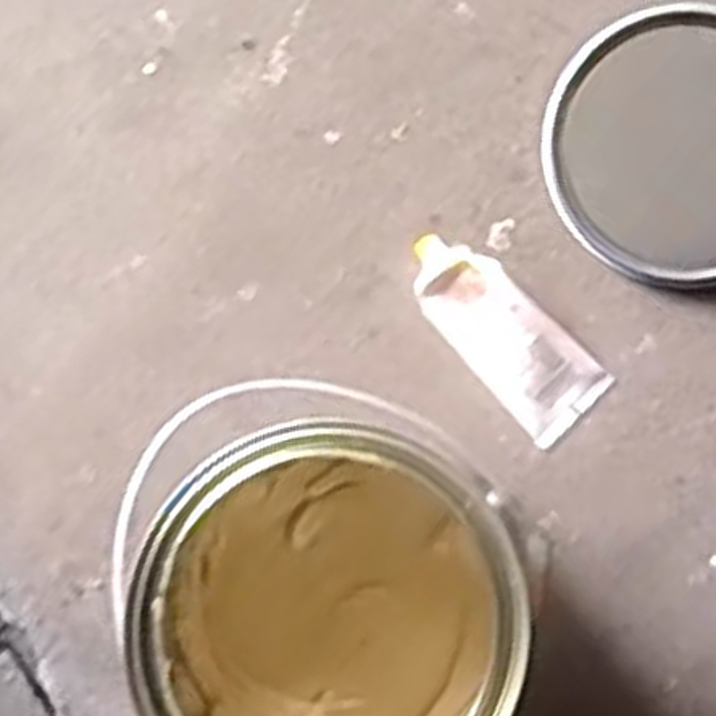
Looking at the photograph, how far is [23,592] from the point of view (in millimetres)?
670

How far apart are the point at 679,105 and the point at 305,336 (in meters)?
0.233

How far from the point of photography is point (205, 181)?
0.672 m

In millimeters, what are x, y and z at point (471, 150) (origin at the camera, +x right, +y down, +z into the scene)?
(62, -113, 657)

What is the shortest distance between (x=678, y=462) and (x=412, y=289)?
16.6 centimetres

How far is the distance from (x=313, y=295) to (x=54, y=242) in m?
0.145

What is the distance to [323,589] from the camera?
63.7cm

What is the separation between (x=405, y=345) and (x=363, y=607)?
13.4 centimetres

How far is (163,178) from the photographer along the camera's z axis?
0.674 m

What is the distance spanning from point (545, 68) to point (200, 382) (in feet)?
0.827

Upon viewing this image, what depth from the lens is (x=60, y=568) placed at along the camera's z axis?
665 millimetres

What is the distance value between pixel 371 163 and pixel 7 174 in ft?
0.656

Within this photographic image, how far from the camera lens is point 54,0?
69.1 cm

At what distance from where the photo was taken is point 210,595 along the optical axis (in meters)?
0.617

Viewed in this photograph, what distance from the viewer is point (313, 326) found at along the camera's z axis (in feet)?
2.168

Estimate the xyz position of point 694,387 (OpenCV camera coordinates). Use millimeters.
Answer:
(178, 16, 639)

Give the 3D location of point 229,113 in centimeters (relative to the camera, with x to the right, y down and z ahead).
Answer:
(-7.0, -13.5, 67.4)

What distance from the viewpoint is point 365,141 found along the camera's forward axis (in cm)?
66.2
